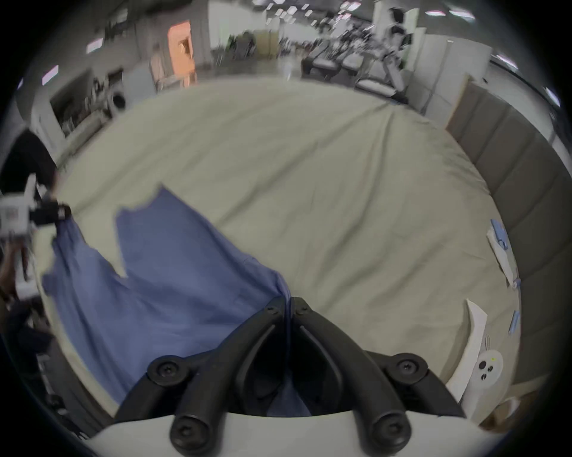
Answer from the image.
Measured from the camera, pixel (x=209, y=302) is 12.1 cm away.
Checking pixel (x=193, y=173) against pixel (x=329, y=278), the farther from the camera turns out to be pixel (x=193, y=173).
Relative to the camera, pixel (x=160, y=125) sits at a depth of 32.4 cm.
